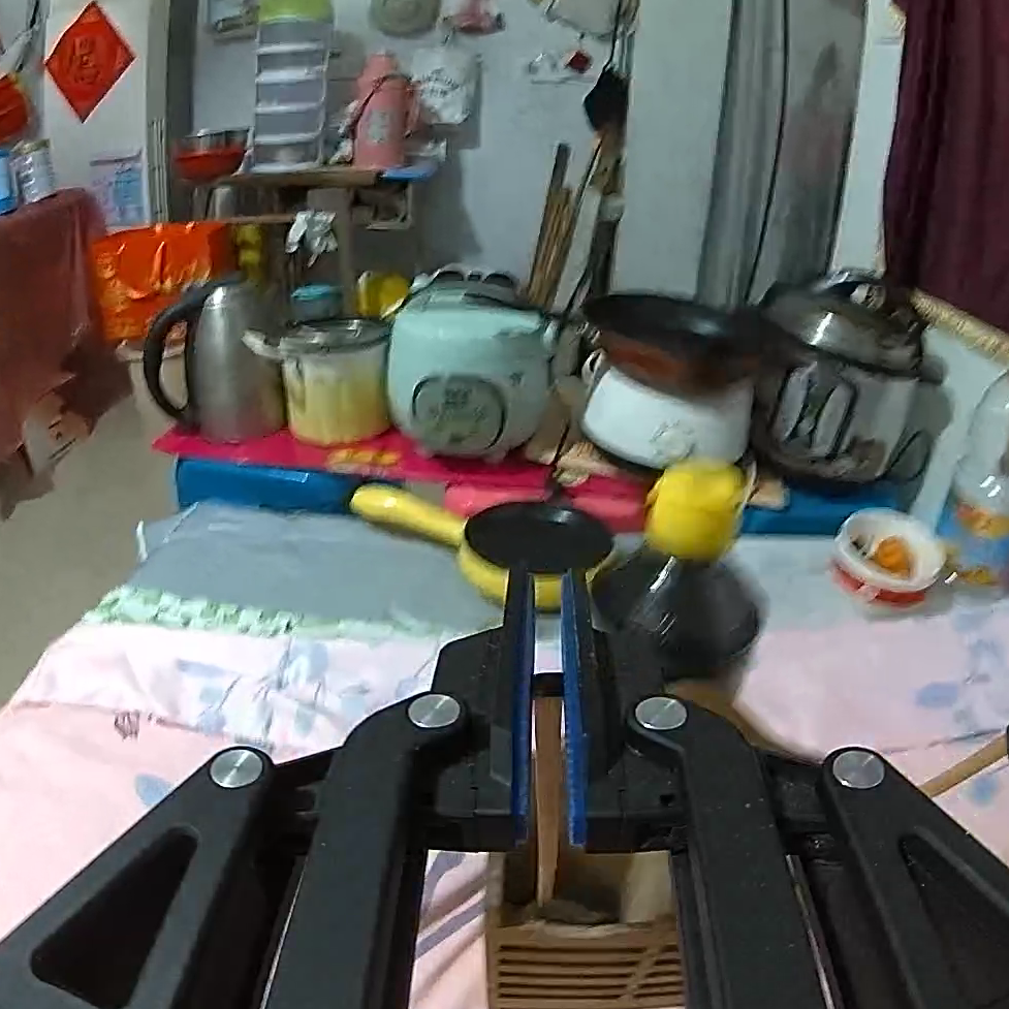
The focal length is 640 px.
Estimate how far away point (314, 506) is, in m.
0.773
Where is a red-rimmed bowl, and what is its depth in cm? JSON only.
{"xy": [889, 558], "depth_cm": 58.5}
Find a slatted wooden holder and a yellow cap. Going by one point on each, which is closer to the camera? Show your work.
Slatted wooden holder: pixel (575, 954), depth ≈ 19.3 cm
Yellow cap: pixel (693, 521), depth ≈ 22.5 cm
Depths: 19.3 < 22.5
Closer: slatted wooden holder
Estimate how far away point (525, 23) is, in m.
1.860
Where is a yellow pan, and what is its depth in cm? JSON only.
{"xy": [533, 536], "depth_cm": 61.5}
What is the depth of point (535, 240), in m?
2.247
